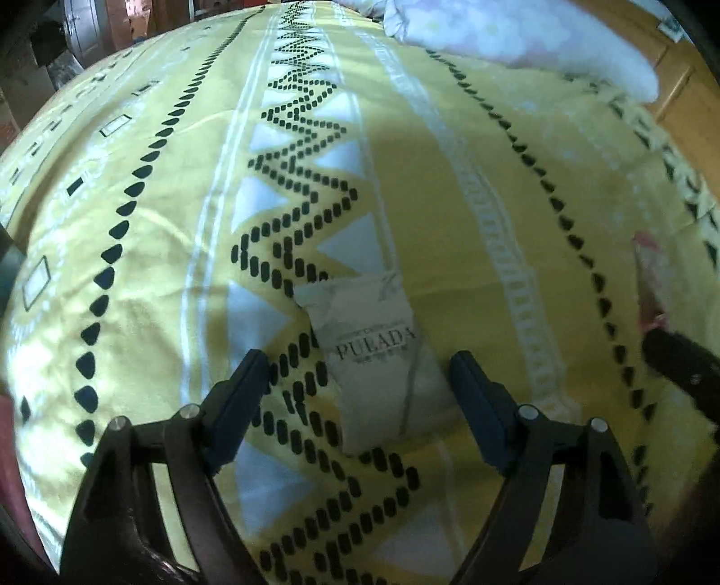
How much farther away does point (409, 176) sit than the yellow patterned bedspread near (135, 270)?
48 mm
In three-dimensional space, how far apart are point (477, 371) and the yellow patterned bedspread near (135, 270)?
174 mm
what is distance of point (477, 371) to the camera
89 mm
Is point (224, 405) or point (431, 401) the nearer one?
Point (224, 405)
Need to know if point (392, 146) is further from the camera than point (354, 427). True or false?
True
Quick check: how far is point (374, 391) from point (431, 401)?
24 mm
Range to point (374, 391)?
102 mm
